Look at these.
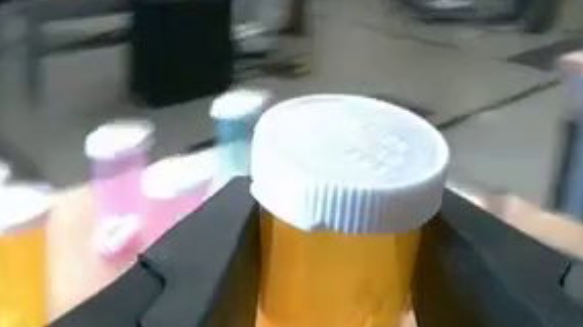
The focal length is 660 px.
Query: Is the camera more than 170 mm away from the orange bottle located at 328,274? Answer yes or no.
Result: No.
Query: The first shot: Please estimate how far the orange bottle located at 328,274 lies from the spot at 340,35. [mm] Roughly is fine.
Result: Estimated: 4958 mm.
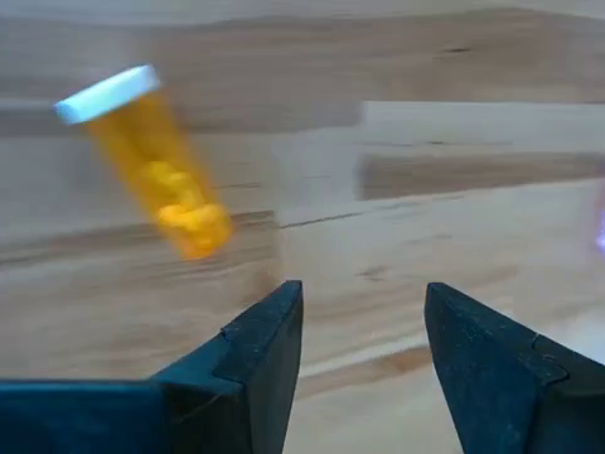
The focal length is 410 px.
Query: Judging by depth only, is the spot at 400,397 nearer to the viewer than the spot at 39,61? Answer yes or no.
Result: No.
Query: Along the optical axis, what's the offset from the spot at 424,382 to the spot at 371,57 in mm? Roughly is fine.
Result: Just about -68 mm.
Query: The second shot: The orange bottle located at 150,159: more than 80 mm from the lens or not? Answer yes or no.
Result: Yes.
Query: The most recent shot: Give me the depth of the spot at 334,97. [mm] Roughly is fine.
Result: Somewhere near 172 mm.
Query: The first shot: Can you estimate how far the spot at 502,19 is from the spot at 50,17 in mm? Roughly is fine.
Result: Estimated: 3729 mm.
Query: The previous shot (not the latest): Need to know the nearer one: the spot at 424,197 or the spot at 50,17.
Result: The spot at 424,197 sits closer.
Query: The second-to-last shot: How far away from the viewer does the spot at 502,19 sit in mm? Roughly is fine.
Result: Estimated at 5359 mm.
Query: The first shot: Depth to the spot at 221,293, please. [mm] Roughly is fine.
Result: Around 69 mm.
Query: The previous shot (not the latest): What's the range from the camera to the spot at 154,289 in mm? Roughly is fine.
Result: Roughly 69 mm from the viewpoint.
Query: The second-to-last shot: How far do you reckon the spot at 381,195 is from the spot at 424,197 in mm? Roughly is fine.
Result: 7 mm or so.
